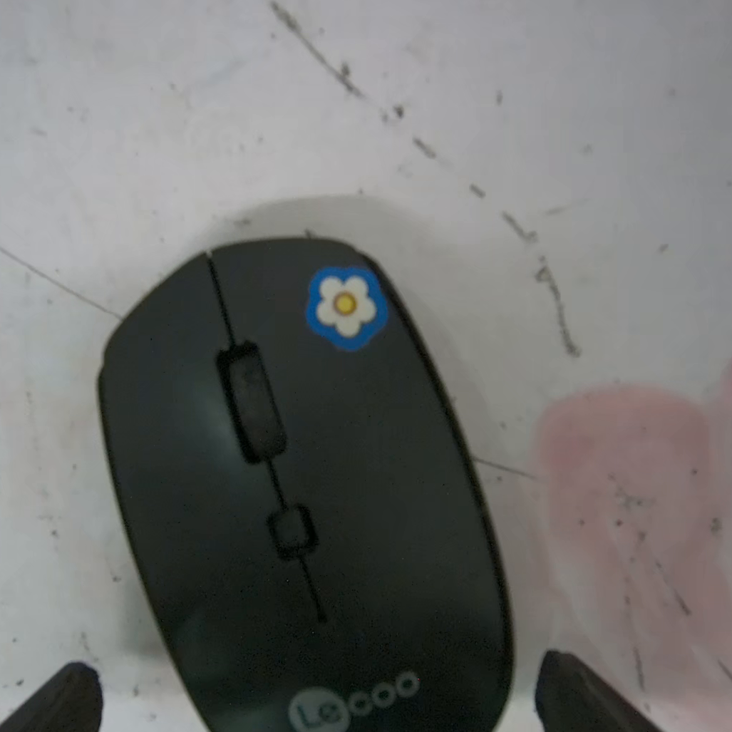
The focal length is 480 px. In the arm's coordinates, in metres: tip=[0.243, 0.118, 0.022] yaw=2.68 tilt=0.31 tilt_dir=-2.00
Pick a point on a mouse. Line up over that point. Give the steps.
Mouse: pixel (301, 512)
Where the gripper would land: (317, 684)
Error right in the image ≈ -0.002 m
Error up in the image ≈ 0.038 m
Image right, in the arm's axes = (cos(yaw), sin(yaw)) = (cos(2.68), sin(2.68)) = (-0.895, 0.445)
Image up, in the arm's axes = (-sin(yaw), cos(yaw)) = (-0.445, -0.895)
Move = error right * image right + error up * image up = -0.002 * (-0.895, 0.445) + 0.038 * (-0.445, -0.895) = (-0.015, -0.035) m
New position = tip + move = (0.243, 0.118) + (-0.015, -0.035) = (0.228, 0.083) m
Distance to move = sqrt((-0.015)^2 + (-0.035)^2) = 0.038 m
Lined up before the move (within 0.02 m)? 0.038 >= 0.02, so no
